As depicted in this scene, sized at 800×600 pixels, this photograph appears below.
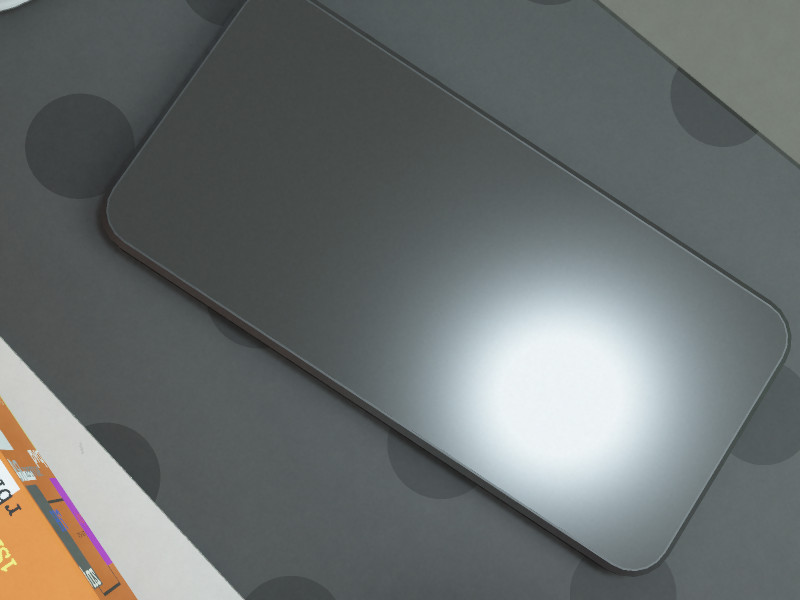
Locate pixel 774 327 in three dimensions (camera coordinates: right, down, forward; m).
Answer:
(0.092, 0.007, 0.312)

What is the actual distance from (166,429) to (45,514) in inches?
1.90

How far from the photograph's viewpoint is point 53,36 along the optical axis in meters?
0.314

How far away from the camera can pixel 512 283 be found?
308 millimetres

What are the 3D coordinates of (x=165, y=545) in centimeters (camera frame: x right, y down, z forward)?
(-5.5, 5.8, 29.9)

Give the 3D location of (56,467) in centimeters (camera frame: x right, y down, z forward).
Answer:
(-8.1, 3.9, 29.9)

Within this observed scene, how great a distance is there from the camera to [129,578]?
0.297 meters

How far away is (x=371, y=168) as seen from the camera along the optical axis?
308 millimetres

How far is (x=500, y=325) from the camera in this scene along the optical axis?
12.05 inches

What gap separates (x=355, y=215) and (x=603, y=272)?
0.203 feet

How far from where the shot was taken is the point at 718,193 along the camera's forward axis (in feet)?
1.061

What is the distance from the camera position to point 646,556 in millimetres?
302

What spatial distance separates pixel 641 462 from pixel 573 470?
0.017 meters

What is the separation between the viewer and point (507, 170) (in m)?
0.311

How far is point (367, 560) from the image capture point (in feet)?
1.001

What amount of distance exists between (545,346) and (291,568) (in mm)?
81

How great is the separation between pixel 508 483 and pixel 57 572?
0.347 ft

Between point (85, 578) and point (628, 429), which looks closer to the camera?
point (85, 578)

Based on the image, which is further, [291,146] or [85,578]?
[291,146]

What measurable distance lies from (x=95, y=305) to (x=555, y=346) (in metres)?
0.112
